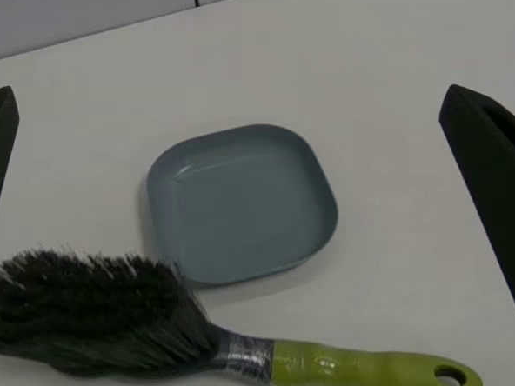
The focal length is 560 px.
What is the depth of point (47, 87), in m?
0.585
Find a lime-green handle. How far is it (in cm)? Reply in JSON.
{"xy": [408, 379], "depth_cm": 31.1}
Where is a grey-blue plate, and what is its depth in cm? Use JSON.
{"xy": [242, 202], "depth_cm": 43.8}
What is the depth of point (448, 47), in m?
0.534
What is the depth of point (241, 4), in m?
0.637
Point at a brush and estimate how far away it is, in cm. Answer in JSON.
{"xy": [99, 316], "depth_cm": 31.3}
